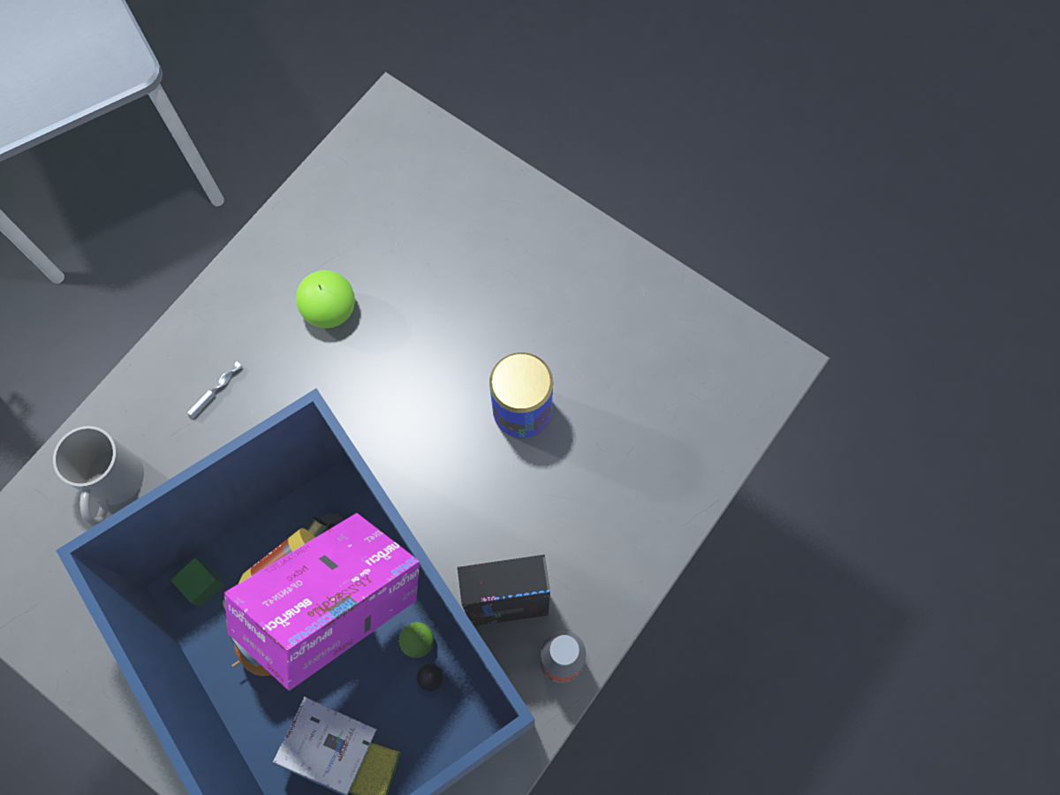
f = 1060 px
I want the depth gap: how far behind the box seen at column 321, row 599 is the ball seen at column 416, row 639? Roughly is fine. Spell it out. Twenty-one centimetres.
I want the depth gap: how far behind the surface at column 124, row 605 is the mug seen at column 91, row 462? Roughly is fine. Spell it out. Eighteen centimetres.
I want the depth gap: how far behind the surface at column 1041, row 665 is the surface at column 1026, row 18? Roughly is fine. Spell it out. Forty-eight centimetres.
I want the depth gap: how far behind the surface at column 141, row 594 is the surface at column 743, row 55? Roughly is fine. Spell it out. One hundred twenty-seven centimetres.
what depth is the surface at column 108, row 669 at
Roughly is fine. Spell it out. One hundred twenty-three centimetres.
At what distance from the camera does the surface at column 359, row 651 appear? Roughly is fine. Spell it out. One hundred twenty-three centimetres.
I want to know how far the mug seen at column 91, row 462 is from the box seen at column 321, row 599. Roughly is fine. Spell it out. Forty-eight centimetres.
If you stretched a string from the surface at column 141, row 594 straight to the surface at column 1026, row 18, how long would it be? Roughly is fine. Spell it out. Two hundred thirty-six centimetres.
